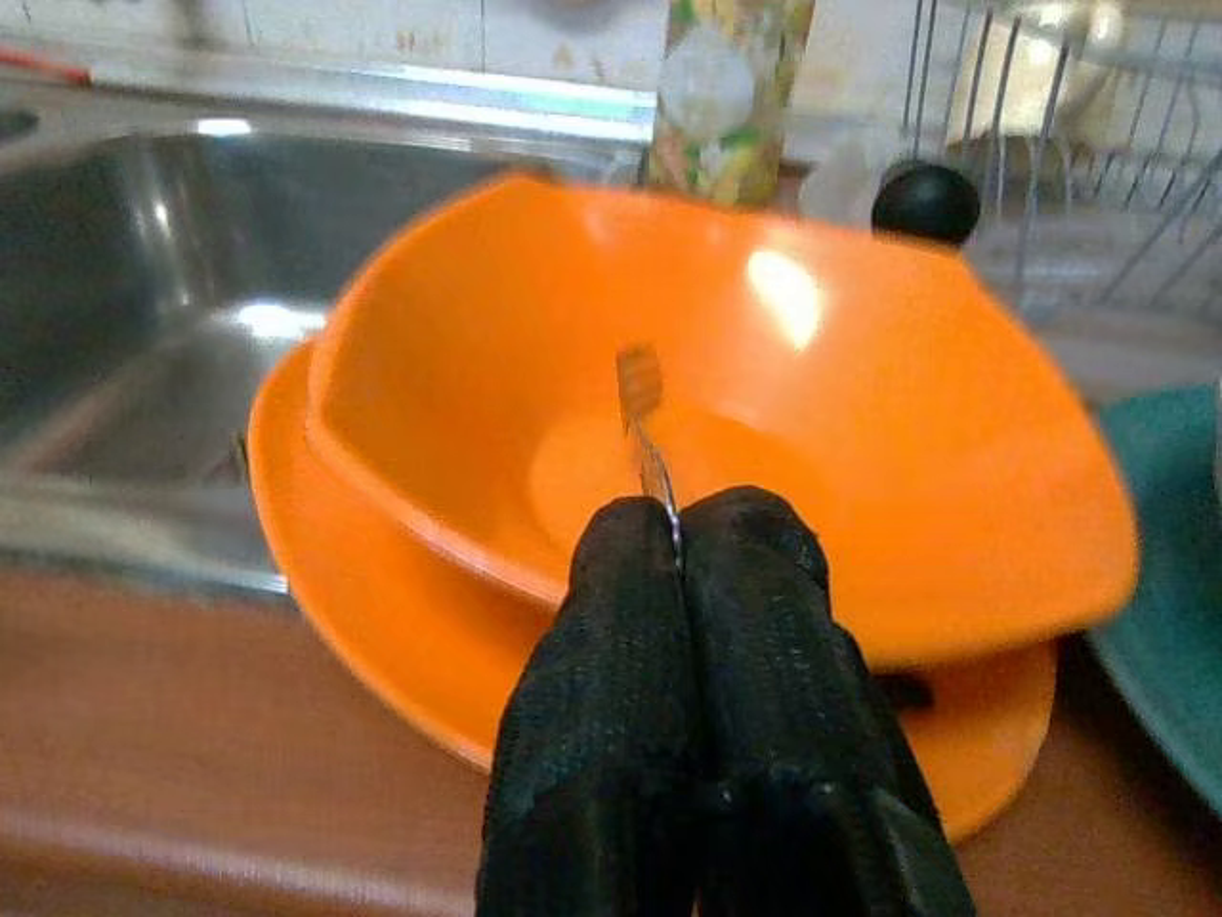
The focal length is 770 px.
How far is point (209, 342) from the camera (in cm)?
56.7
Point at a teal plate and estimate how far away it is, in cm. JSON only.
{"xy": [1159, 650], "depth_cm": 18.3}
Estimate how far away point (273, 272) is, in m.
0.581
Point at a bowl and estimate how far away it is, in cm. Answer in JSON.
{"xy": [846, 371], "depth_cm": 24.9}
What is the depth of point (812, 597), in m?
0.073
